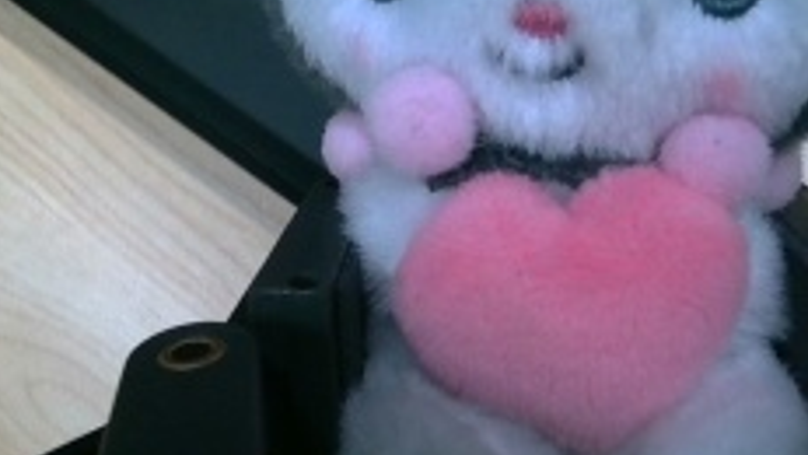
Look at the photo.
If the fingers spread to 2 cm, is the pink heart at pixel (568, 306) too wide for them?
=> yep
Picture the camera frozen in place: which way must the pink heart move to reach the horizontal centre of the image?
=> left
